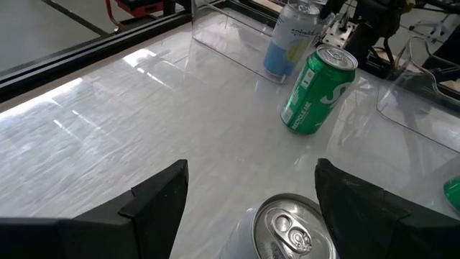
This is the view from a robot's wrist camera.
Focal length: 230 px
Question: Tell me if the green can at pixel (326,76) would slide into a 90 mm opening without touching the sides.
Answer: yes

Question: Whats the length of the green can at pixel (326,76)
Tell me briefly.
Answer: Around 126 mm long.

Question: From this vantage point, how far off is the green can at pixel (326,76)? Tell me briefly.
Answer: Maybe 283 mm.

